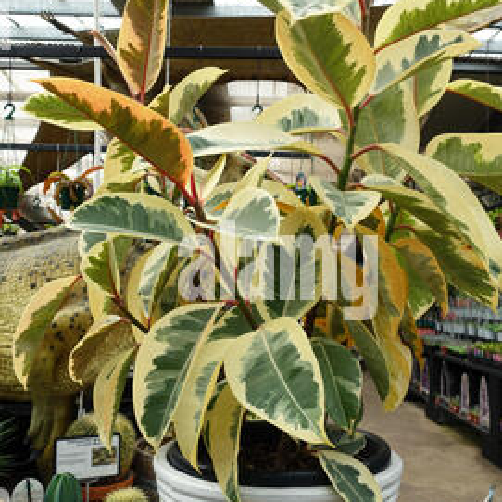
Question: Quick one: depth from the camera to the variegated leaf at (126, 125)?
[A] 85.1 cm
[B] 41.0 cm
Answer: A

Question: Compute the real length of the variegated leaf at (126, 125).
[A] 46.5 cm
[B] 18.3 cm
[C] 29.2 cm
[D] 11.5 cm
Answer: B

